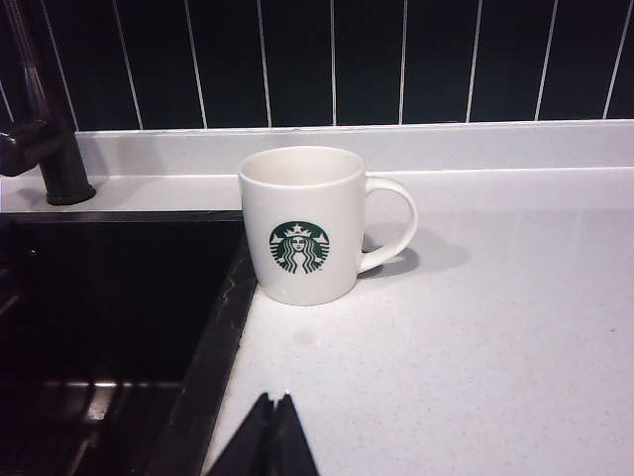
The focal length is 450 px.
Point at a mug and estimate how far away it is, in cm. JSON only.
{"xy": [302, 193], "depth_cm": 27.1}
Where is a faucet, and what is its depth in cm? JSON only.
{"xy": [45, 143], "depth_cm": 44.9}
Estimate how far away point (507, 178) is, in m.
0.517
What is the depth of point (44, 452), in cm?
44.4
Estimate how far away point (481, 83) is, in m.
0.512
